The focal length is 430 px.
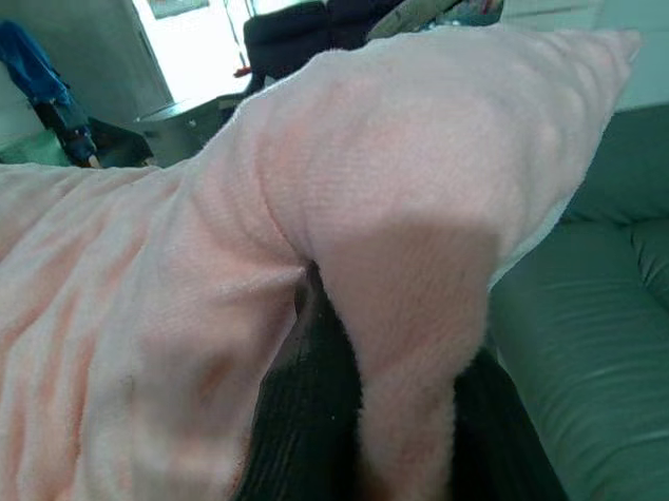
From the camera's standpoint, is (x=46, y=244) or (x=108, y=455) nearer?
(x=108, y=455)

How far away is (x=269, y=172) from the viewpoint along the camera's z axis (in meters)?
0.088

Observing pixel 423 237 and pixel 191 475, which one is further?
pixel 191 475

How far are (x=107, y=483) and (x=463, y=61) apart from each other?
4.88 inches

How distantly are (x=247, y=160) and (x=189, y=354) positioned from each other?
0.045 metres

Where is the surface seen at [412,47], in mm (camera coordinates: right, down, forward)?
(18, -48, 102)

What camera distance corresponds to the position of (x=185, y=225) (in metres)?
0.103

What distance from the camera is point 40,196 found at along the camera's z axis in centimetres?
18.7

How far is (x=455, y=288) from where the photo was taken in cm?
6.2

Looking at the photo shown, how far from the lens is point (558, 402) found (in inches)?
23.12

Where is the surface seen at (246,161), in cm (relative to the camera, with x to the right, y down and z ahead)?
(-1.9, -1.9, 9.4)

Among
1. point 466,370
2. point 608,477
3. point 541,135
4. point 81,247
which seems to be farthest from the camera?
point 608,477

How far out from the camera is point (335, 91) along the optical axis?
0.087 metres

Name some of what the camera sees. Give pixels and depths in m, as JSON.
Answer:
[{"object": "pink cloth", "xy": [408, 345], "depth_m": 0.061}]

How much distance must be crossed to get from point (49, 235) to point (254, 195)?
0.108 metres

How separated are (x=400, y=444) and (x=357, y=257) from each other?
0.027m

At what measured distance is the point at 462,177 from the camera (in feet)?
0.218

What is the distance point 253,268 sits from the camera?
0.317ft
